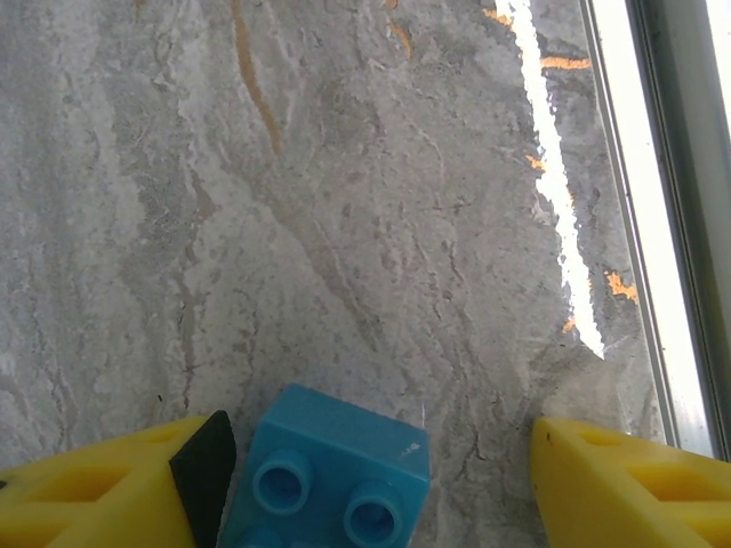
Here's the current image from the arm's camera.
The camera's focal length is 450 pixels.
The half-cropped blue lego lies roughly 1.9 cm from the fingertips.
